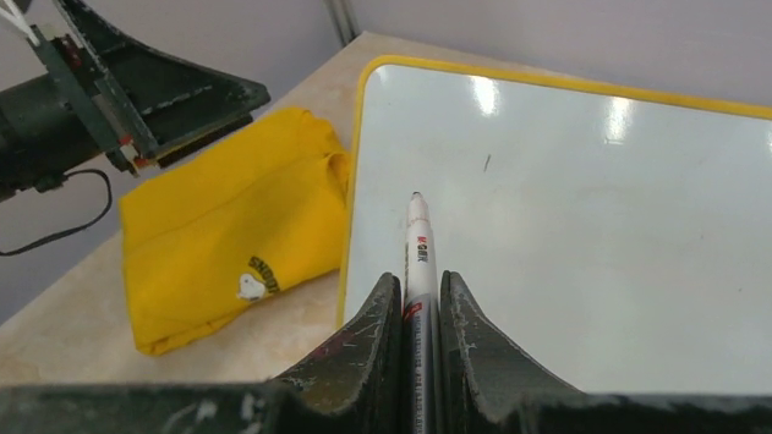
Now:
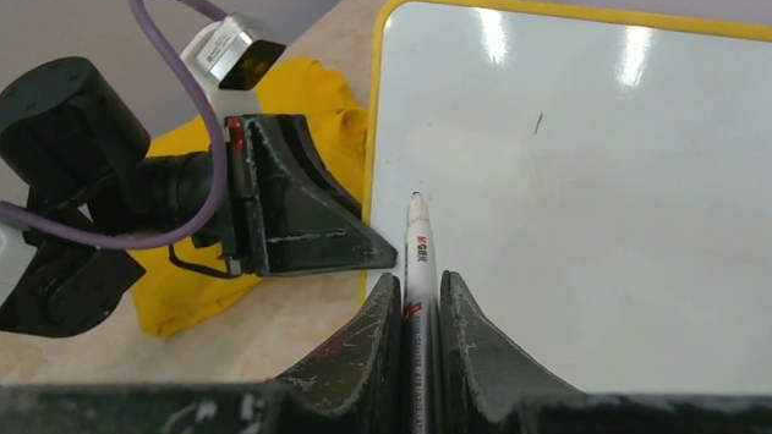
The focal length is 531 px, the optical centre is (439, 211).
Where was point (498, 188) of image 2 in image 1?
[456, 218]
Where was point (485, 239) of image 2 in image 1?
[445, 260]
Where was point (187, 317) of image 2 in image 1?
[180, 337]
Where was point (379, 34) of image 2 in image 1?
[362, 88]
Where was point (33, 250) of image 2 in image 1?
moved
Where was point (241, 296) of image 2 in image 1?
[230, 319]
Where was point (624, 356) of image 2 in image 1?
[559, 358]
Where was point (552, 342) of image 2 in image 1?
hidden
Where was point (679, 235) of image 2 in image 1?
[597, 255]
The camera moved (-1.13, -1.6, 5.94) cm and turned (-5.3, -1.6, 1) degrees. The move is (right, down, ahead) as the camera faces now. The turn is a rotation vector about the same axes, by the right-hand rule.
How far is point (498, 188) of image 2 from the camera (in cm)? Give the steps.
In image 1: (456, 218)
Lens distortion: small
With the camera's turn undone = (456, 218) rotated by (5.3, 1.6, -1) degrees = (471, 168)
Disparity in x = 471 - 498 = -27 px
Pixels from centre = 471 - 439 = 32 px
Depth = (focal length × move right - pixels from centre × move ahead) / disparity = (531 × (-1.13) - 32 × 5.94) / (-27) = (-600.03 - 190.08) / (-27) = -790.11 / (-27) = 29.3 cm
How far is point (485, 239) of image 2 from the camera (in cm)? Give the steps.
In image 1: (445, 260)
Lens distortion: small
With the camera's turn undone = (445, 260) rotated by (5.3, 1.6, -1) degrees = (460, 211)
Disparity in y = 211 - 239 = -28 px
Pixels from centre = 211 - 211 = 0 px
Depth = (focal length × move down - pixels from centre × move ahead) / disparity = (531 × (-1.6) - 0 × 5.94) / (-28) = (-849.6 - 0) / (-28) = -849.6 / (-28) = 30.3 cm
